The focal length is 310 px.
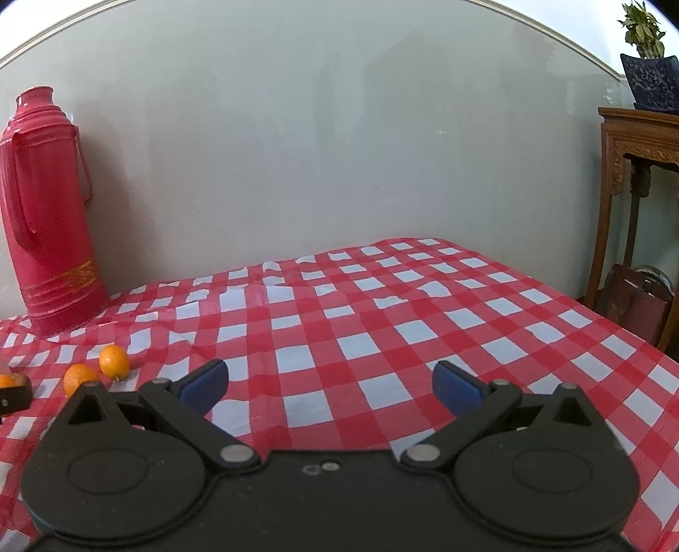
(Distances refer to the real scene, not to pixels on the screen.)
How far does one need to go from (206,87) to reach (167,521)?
52.5cm

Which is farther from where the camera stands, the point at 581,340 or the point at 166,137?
the point at 166,137

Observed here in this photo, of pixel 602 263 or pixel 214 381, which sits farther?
pixel 602 263

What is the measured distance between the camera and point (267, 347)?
0.901ft

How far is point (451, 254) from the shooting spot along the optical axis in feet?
1.513

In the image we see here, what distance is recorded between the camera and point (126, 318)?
1.150 feet

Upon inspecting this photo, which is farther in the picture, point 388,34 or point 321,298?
point 388,34

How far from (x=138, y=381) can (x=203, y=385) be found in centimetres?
18.1

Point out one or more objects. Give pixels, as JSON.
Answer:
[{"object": "wooden stand", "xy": [637, 169]}]

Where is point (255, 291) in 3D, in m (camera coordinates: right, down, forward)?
(-0.087, 0.005, 0.356)

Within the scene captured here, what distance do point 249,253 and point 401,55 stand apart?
0.443m

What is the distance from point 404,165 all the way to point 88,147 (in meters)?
0.548

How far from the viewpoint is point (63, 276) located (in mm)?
307

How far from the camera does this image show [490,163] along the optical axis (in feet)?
1.807

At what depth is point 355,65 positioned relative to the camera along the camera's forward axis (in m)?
0.432

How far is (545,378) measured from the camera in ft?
0.620

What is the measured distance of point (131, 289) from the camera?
0.463m

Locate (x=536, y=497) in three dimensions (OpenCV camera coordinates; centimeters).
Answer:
(3.6, 3.7, 3.7)
